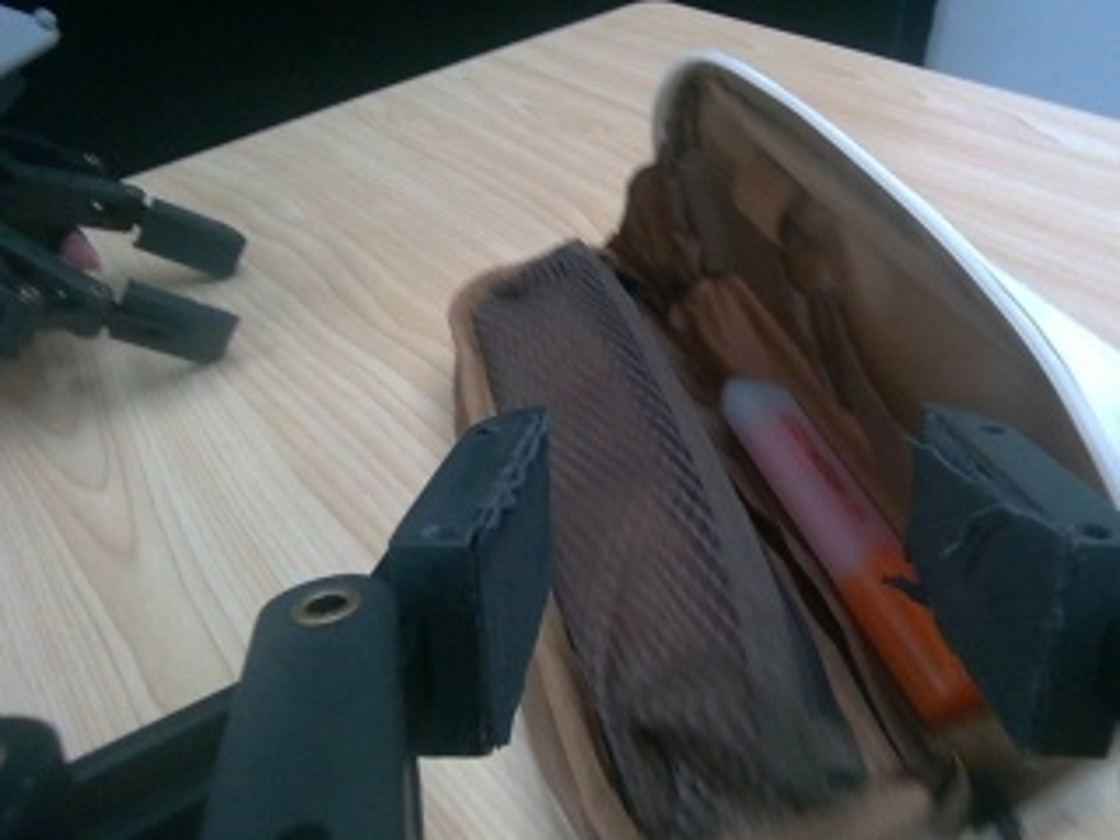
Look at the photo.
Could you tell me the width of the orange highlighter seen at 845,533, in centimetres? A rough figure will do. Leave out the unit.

2

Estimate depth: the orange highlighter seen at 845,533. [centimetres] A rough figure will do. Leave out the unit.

20

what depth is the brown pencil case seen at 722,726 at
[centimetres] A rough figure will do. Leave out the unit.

14

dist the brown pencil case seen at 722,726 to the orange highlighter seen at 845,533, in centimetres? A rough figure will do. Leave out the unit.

8

